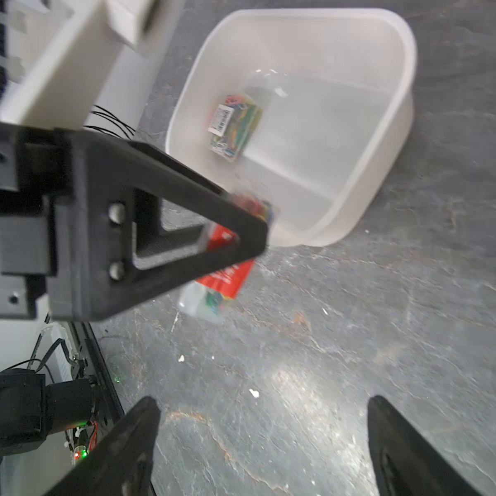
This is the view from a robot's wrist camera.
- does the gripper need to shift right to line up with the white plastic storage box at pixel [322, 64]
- Yes.
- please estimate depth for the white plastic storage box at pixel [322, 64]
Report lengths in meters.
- Approx. 0.260m.
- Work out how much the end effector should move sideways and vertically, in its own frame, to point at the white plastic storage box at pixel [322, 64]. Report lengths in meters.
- Right by 0.053m / up by 0.114m.
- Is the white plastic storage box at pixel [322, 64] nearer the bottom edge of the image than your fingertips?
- No.
